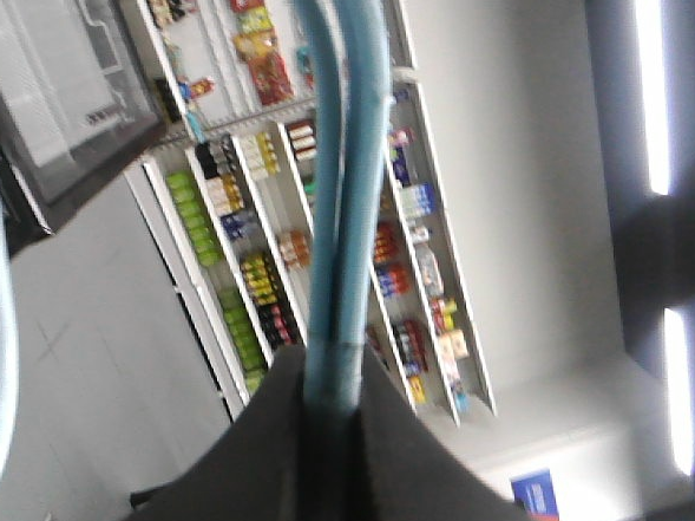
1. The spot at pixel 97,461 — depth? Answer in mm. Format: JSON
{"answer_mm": 2314}
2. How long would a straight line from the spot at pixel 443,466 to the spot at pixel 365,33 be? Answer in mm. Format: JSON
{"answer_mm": 61}
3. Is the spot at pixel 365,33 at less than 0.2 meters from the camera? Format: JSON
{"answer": true}
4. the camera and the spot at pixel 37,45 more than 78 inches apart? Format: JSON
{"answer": false}
